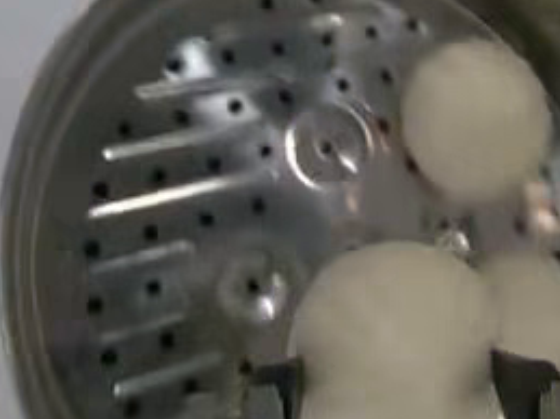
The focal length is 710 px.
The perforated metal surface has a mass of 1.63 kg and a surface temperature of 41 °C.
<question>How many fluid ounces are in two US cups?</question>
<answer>16 fluid ounces</answer>
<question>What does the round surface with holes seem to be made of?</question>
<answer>Shiny metal</answer>
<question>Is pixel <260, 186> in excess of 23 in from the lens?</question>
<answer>No</answer>
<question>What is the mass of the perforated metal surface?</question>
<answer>The perforated metal surface has a mass of 1.63 kg.</answer>
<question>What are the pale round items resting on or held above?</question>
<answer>They are on or just above a round metal surface with small holes in it.</answer>
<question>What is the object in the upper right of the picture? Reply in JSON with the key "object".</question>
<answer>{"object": "pale round bun-like item"}</answer>
